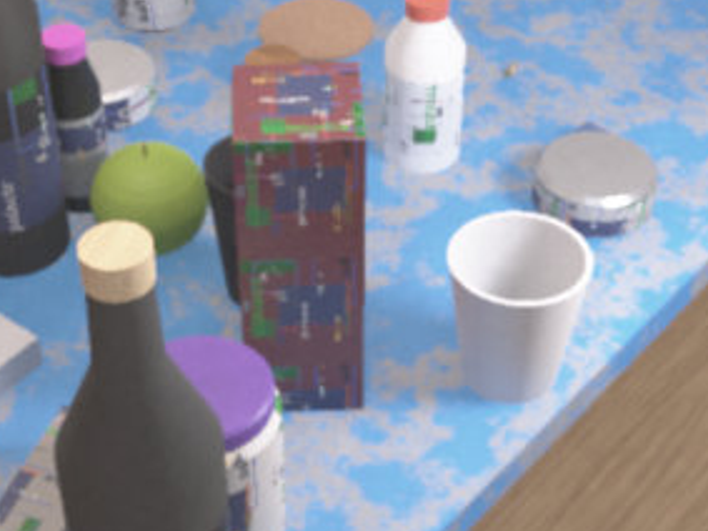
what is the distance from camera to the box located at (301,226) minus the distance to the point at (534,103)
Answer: Roughly -345 millimetres.
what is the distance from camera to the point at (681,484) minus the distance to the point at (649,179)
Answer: Roughly 833 millimetres.
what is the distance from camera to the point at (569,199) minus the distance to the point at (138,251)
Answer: Roughly 458 millimetres.
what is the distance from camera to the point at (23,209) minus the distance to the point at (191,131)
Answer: Roughly -161 millimetres.
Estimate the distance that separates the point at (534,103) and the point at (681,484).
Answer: ~845 millimetres
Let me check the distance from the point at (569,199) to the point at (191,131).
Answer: It's about 297 millimetres.
